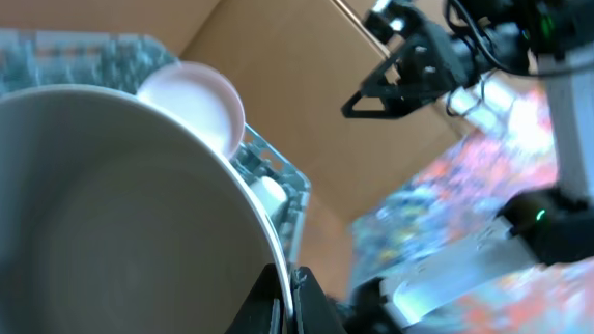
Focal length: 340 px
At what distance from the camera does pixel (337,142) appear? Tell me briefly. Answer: 1.040 metres.
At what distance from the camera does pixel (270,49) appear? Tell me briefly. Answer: 1.012 metres.
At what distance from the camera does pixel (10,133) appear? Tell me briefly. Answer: 0.095 metres.
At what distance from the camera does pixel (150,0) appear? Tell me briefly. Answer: 0.756 metres.
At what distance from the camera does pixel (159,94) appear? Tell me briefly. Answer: 0.551 metres.
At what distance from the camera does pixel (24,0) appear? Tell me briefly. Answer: 0.530 metres.
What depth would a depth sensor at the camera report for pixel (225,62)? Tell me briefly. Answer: Depth: 1.052 metres.
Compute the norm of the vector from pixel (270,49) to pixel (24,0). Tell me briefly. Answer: Best guess: 0.611 metres.
